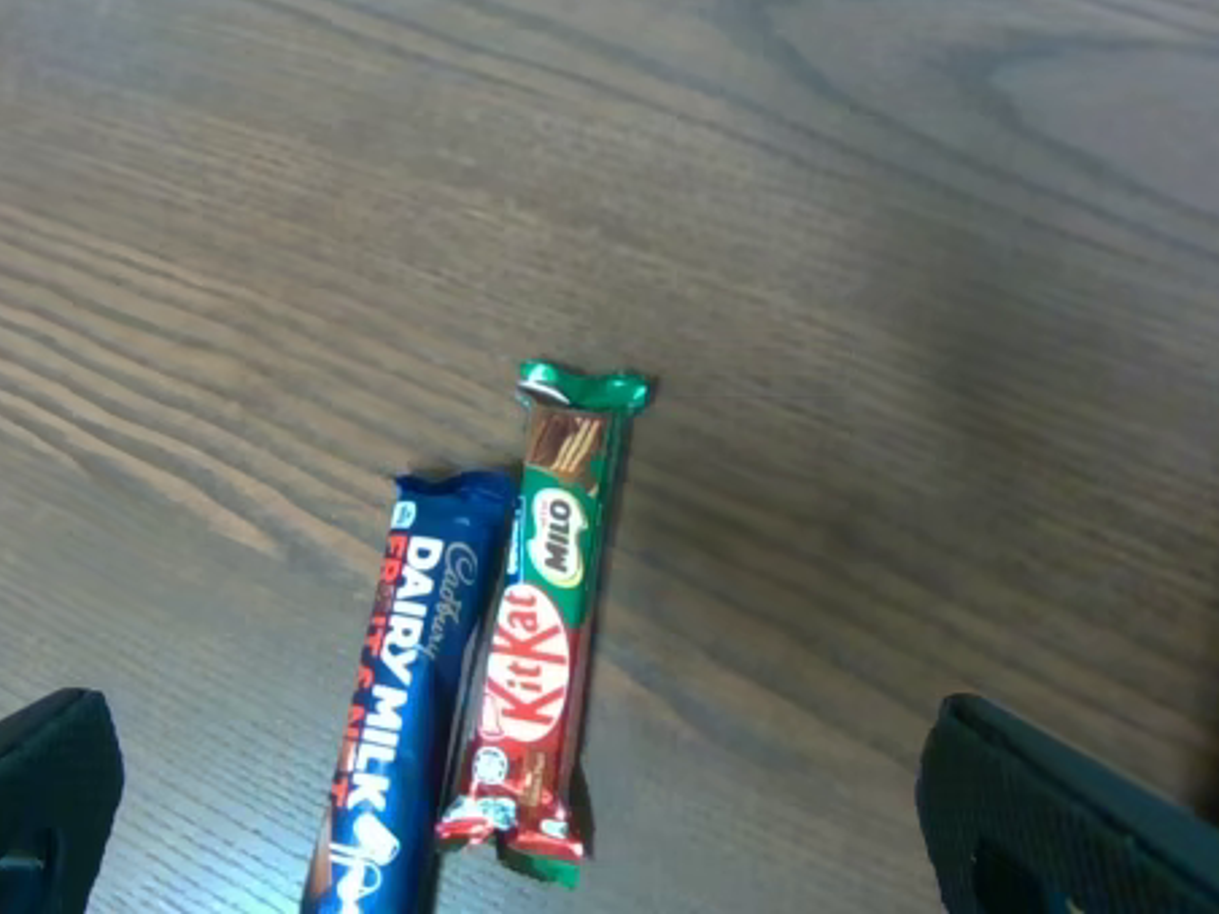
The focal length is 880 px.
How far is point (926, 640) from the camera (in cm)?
24.7
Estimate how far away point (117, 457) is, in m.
0.291
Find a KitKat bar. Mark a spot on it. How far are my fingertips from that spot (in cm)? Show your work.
Where the fingertips would meet: pixel (501, 740), depth: about 9.5 cm
KitKat bar: pixel (508, 810), depth: about 22.8 cm
Ahead = object depth - fingertip depth = 22.8 - 9.5 = 13.3 cm
Right of the fingertips: about 0.0 cm
Down from the fingertips: about 6.5 cm
Total distance = sqrt(ahead^2 + right^2 + down^2) = sqrt(13.3^2 + 0.0^2 + 6.5^2) = 14.8 cm
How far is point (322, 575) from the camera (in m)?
0.271
